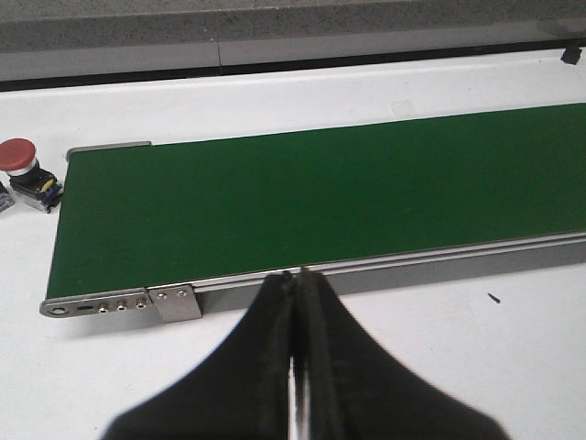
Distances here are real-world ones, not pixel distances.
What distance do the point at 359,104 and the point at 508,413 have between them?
37.1 cm

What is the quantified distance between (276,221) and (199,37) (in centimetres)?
27.9

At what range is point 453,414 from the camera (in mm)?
61

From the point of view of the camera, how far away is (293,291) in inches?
4.37

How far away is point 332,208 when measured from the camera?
1.305ft

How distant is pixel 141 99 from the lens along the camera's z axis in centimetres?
56.5

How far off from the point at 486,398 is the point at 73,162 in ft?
1.37

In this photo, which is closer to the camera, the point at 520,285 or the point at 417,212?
the point at 417,212

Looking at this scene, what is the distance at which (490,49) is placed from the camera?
639mm

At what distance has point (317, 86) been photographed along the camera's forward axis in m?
0.59

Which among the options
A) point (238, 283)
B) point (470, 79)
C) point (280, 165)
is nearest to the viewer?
point (238, 283)

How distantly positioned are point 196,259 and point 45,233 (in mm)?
193

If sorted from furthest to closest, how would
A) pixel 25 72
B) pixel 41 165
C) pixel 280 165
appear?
pixel 25 72, pixel 41 165, pixel 280 165

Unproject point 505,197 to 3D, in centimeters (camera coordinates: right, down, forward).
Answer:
(19.2, -0.2, 41.0)

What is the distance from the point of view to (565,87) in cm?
60.4

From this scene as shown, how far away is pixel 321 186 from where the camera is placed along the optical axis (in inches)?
16.20

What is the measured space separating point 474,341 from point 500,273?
79mm

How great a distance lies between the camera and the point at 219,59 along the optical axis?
584 mm

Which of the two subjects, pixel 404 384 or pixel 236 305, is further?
pixel 236 305

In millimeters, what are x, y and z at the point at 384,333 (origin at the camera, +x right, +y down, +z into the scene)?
(82, 120, 407)

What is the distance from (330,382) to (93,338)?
38.2 centimetres

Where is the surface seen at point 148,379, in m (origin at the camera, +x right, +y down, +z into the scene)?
(-0.121, 0.150, 0.377)

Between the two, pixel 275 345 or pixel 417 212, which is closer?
pixel 275 345
